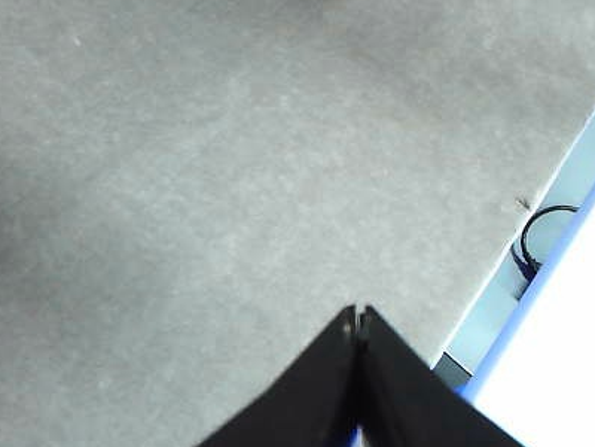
Input: Camera distance of the spot at pixel 48,178?
Output: 31.2 centimetres
Input: Check the photo: how much farther is the spot at pixel 118,42 than the spot at pixel 125,406?
Output: 4.8 centimetres
Input: does the spot at pixel 0,170 exceed 20 centimetres in distance from the camera
(yes/no)
Output: yes
Input: How much distance separates the camera from the spot at pixel 180,380?
Output: 30.1 centimetres
